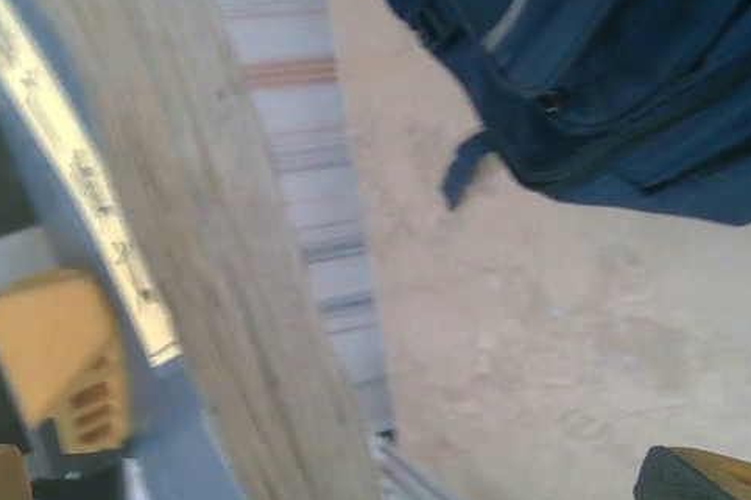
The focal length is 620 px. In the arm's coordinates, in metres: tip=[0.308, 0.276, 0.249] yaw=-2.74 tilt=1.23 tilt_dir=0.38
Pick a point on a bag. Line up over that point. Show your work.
Bag: at (633, 35)
Where the gripper would land: (334, 474)
Error right in the picture ~ -0.141 m, after correcting for the viewing angle (in raw pixels, the point is right of the landing spot)
Error up in the picture ~ 0.044 m
Picture right, in the arm's axes = (cos(yaw), sin(yaw)) = (cos(-2.74), sin(-2.74)) = (-0.920, -0.391)
Picture up, in the arm's axes = (-sin(yaw), cos(yaw)) = (0.391, -0.920)
Move = error right * picture right + error up * picture up = -0.141 * (-0.920, -0.391) + 0.044 * (0.391, -0.920) = (0.147, 0.015) m
Target = tip + move = (0.308, 0.276) + (0.147, 0.015) = (0.455, 0.291) m
Length of the move = sqrt(0.147**2 + 0.015**2) = 0.148 m
Lined up before moving (within 0.02 m)? 0.148 >= 0.02, so no
